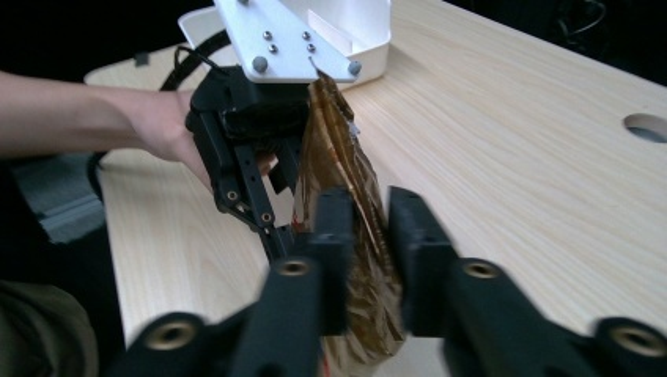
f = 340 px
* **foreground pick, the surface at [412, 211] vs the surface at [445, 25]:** the surface at [412, 211]
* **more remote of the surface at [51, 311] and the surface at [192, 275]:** the surface at [51, 311]
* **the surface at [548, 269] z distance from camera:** 10.1 inches
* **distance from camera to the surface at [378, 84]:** 17.7 inches
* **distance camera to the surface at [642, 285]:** 9.6 inches
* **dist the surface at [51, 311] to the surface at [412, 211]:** 15.4 inches
